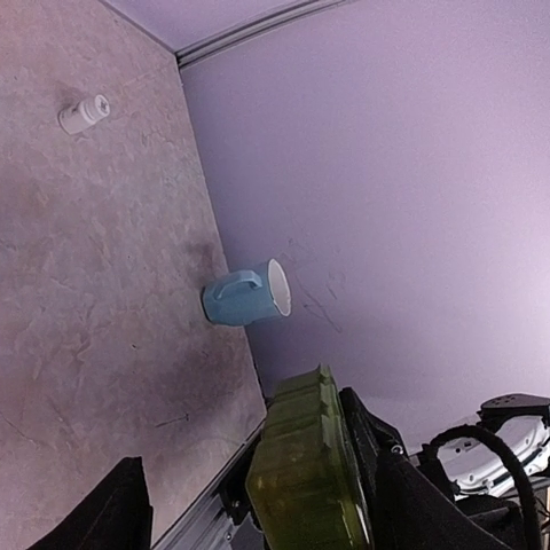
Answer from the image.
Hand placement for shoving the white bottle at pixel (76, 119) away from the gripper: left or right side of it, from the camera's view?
right

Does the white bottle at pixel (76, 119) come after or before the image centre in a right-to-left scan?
after

